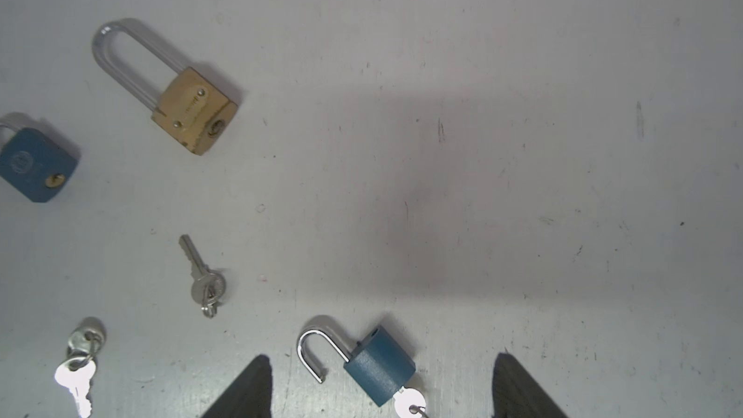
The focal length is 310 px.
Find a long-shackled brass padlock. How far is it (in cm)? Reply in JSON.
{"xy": [192, 110], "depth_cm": 14.5}
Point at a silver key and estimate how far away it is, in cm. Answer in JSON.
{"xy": [71, 378], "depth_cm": 15.4}
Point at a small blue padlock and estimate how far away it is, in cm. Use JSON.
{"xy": [34, 165], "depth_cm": 14.8}
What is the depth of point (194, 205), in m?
0.156
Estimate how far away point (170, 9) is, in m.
0.160
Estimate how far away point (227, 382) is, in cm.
15.3
